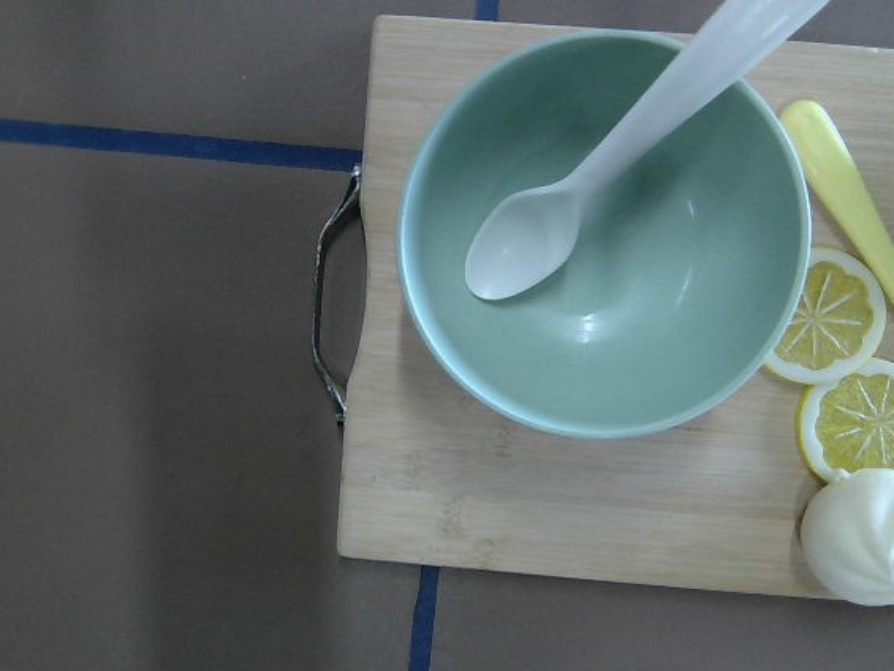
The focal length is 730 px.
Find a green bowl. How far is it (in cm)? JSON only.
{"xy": [673, 298], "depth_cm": 28.7}
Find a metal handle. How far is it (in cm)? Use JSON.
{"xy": [350, 211], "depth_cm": 33.2}
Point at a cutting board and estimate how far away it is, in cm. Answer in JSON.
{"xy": [693, 505], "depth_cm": 32.6}
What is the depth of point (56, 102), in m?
0.333
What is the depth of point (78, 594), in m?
0.352
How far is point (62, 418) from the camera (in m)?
0.345
